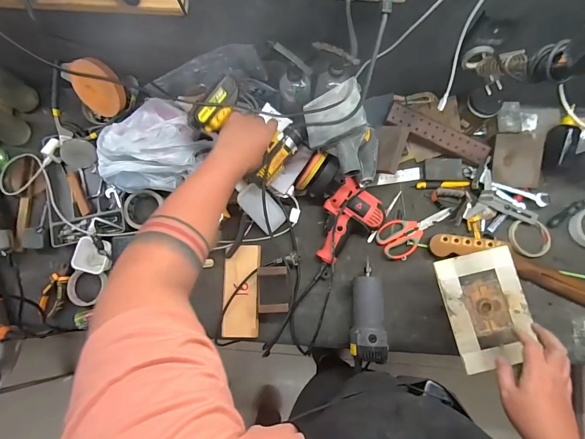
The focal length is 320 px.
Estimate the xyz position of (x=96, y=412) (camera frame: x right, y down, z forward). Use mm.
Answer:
(-128, 126, 206)

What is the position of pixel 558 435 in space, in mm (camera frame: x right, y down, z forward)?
(355, 288, 427)

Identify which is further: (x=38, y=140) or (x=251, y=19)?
(x=38, y=140)

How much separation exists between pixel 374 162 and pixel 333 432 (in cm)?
50.9

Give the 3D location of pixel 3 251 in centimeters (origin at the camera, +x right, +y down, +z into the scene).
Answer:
(-65.9, 7.2, 71.4)

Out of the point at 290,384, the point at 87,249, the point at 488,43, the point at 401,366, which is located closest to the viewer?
the point at 488,43

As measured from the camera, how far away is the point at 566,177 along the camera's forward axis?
0.72m

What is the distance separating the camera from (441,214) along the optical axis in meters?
0.73

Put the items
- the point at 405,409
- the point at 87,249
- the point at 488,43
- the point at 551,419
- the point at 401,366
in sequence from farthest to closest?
1. the point at 401,366
2. the point at 87,249
3. the point at 488,43
4. the point at 551,419
5. the point at 405,409

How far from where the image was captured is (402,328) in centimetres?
71.4

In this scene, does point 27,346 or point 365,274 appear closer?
point 365,274

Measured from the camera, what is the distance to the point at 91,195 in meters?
0.77

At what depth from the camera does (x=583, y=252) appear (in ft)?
2.32

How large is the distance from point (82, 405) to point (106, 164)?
0.56 meters

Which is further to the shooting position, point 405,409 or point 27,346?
point 27,346

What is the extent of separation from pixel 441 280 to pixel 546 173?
385mm

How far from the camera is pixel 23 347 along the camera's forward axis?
109.6 centimetres

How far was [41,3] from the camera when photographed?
38.6 cm

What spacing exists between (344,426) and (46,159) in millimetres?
846

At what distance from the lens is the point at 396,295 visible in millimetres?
721

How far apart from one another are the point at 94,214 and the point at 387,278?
2.257ft

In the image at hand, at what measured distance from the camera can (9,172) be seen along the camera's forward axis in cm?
77.9

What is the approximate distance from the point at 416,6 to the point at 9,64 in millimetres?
859
